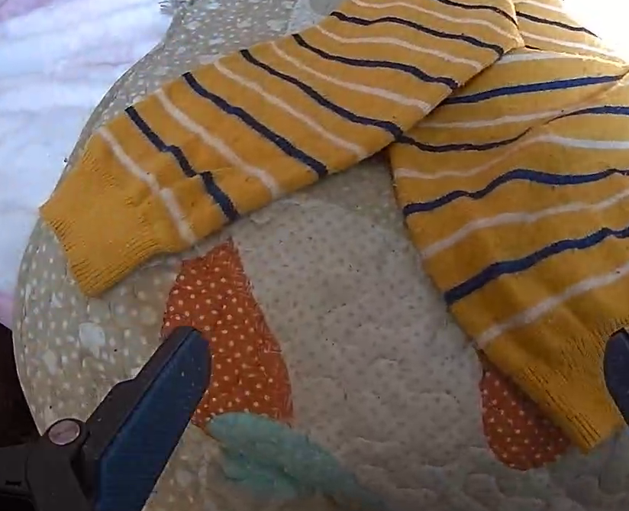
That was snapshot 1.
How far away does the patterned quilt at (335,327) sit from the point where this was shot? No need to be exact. 19 centimeters
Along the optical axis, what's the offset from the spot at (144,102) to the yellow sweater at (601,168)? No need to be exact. -5 centimeters
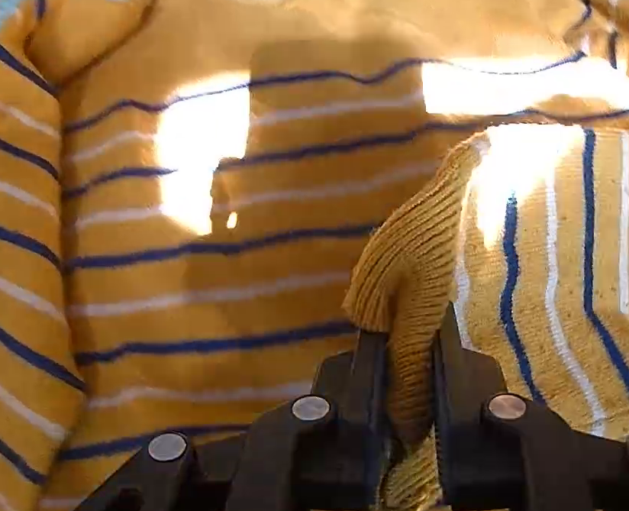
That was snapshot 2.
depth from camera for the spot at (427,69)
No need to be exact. 22 centimeters
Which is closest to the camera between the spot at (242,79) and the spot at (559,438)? the spot at (559,438)
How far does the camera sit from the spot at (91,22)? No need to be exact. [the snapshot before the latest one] 34 centimeters
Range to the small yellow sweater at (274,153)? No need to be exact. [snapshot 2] 21 centimeters
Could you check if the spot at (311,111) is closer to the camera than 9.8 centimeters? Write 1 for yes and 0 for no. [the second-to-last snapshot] 0
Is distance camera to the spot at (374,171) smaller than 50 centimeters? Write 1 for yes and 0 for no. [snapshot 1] 1
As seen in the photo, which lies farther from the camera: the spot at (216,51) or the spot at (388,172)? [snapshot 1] the spot at (216,51)
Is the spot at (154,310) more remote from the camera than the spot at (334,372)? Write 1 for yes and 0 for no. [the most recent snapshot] 1
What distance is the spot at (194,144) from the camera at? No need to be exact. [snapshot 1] 23 centimeters
